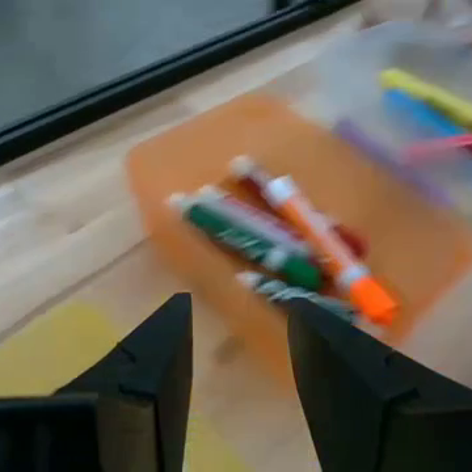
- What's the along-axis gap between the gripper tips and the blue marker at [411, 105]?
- 29.0 cm
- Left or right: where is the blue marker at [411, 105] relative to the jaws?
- Right
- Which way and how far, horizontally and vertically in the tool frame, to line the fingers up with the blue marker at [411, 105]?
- Right by 16.7 cm, up by 4.0 cm
